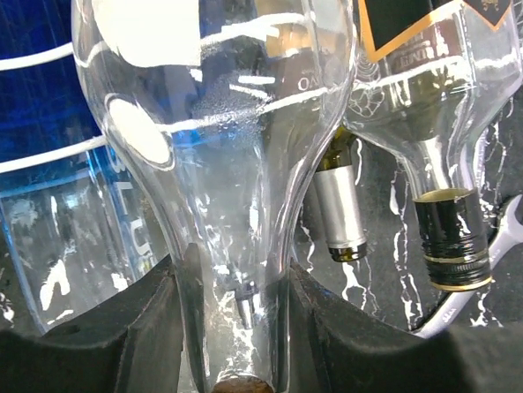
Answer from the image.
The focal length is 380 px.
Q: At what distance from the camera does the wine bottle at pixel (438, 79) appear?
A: About 148 mm
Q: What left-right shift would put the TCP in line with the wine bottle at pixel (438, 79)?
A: 81 mm to the right
